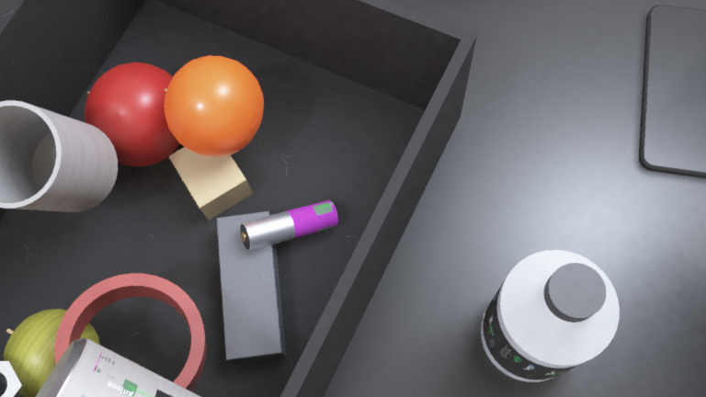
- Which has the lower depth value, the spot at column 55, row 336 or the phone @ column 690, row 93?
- The spot at column 55, row 336.
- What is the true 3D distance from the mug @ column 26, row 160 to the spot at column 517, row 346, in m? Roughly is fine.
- 0.36 meters.
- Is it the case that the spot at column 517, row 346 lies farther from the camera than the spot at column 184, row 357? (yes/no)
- No.
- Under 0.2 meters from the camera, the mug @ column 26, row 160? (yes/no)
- No.
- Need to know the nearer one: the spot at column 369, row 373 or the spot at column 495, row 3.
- The spot at column 369, row 373.
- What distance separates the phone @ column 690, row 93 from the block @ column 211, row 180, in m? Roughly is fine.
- 0.38 meters.
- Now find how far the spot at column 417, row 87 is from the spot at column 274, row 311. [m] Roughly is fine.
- 0.20 meters.
